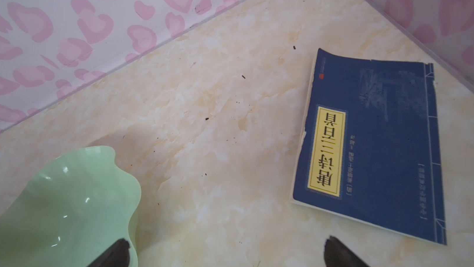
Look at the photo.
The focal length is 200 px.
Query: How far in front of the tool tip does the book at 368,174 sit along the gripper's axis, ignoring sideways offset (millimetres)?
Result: Roughly 96 mm.
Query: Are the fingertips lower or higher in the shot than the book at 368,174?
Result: In the shot, the fingertips appear lower than the book at 368,174.
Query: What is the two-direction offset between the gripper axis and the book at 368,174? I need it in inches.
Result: Go 5.7 in right and 1.3 in down.
